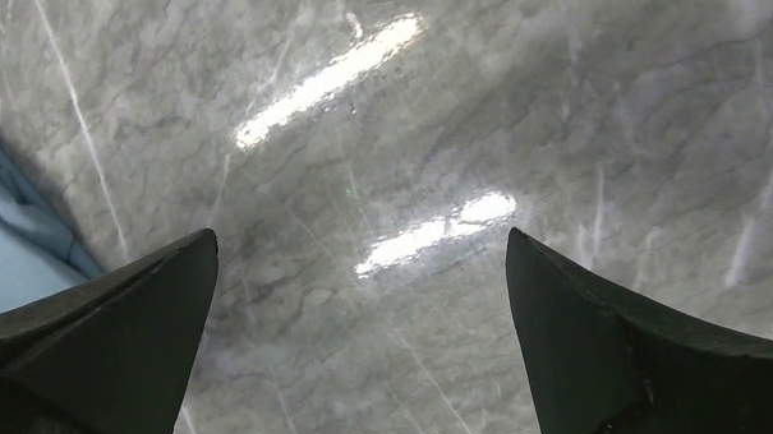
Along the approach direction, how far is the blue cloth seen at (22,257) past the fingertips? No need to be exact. approximately 6 centimeters
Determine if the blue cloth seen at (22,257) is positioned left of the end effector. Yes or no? yes
